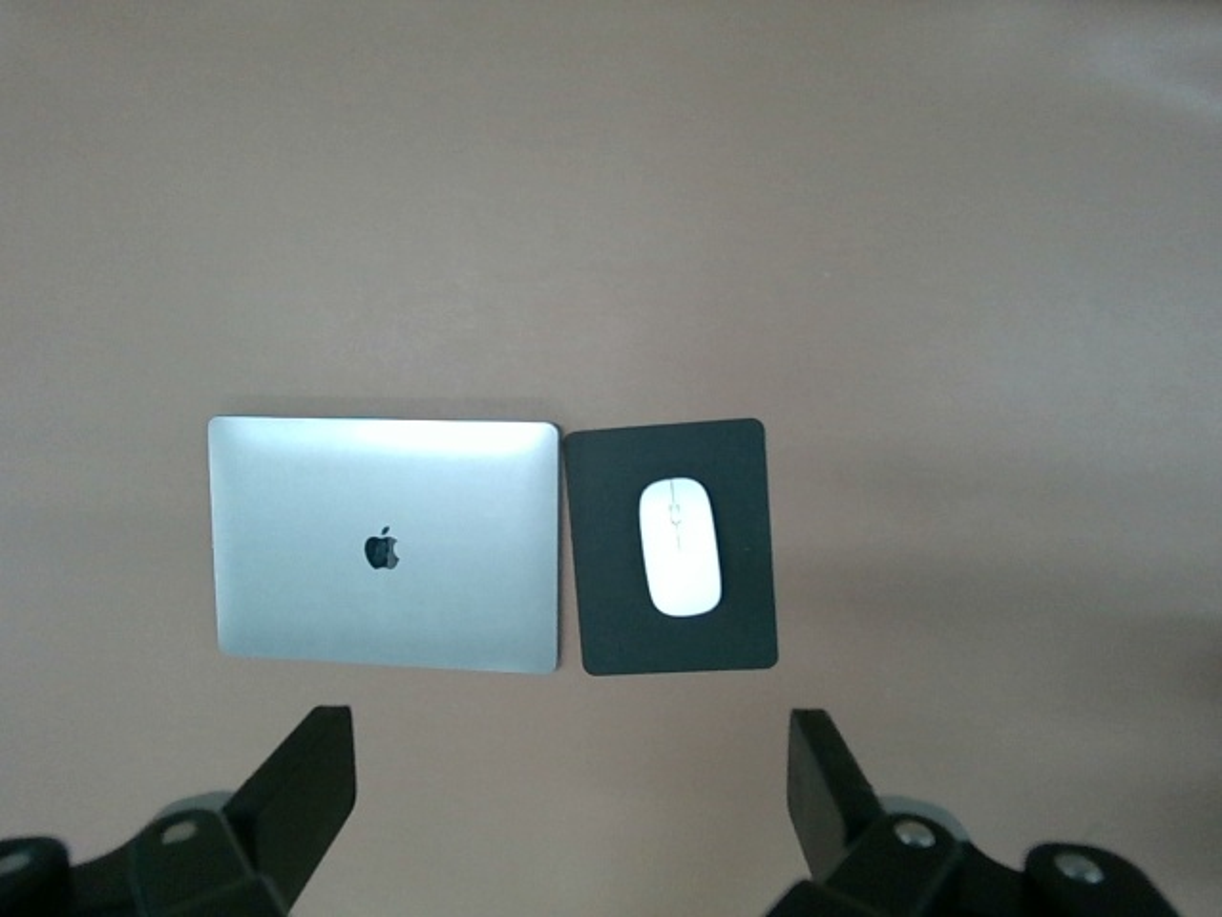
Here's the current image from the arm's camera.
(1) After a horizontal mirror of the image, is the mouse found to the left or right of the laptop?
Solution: left
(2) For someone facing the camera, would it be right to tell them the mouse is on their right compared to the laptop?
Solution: no
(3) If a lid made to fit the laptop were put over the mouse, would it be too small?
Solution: no
